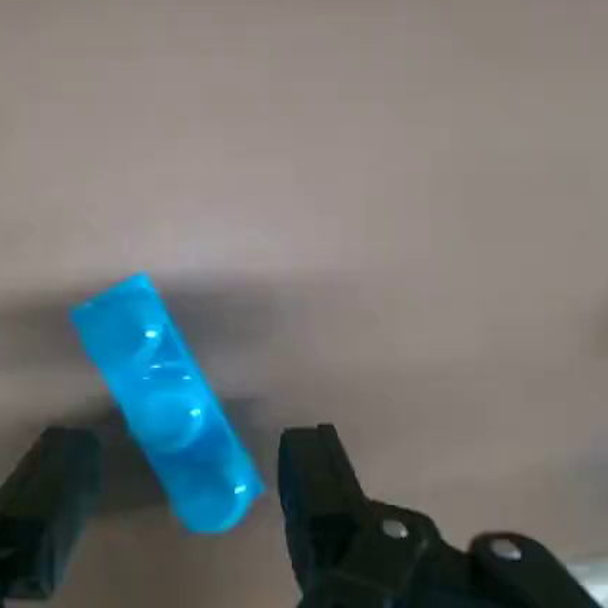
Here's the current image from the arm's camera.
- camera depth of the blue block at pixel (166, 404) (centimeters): 19
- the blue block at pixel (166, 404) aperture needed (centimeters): 3
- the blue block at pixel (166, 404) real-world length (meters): 0.09
